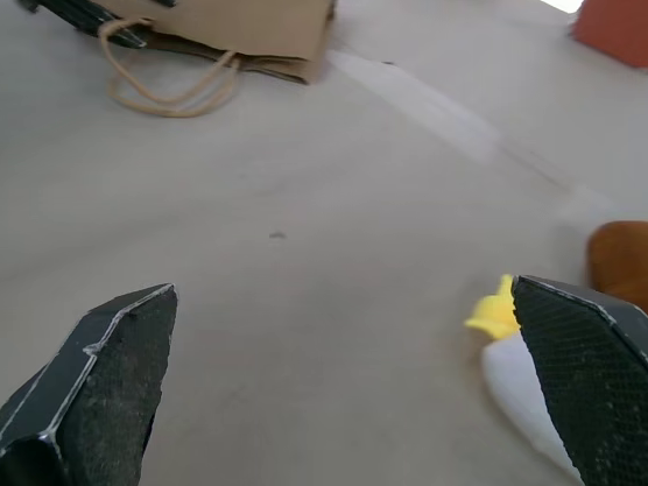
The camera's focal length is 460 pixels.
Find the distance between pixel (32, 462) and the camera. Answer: 5.4 cm
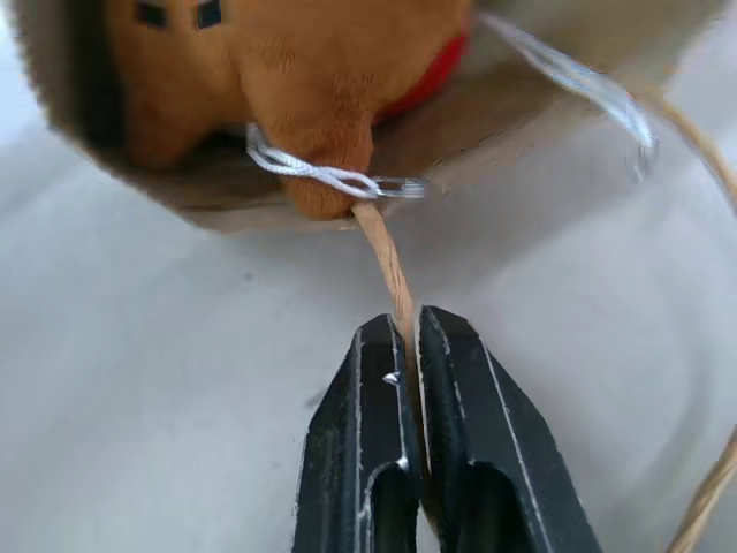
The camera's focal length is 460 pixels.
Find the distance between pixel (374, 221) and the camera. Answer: 9.7 cm
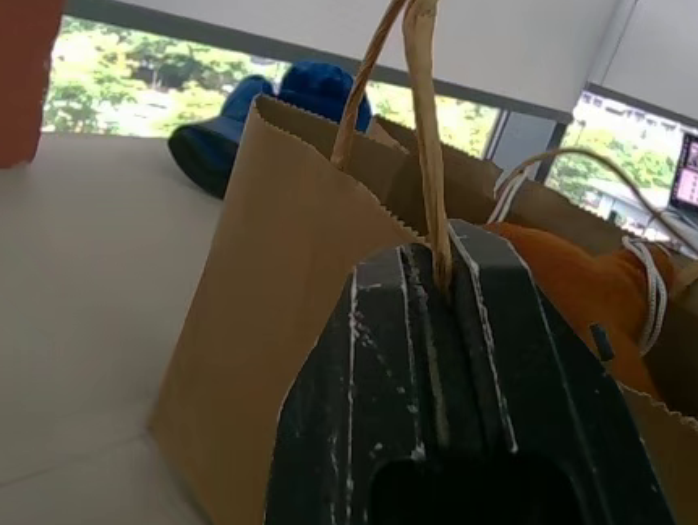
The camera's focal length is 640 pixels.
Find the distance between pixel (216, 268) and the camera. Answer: 21.0 cm
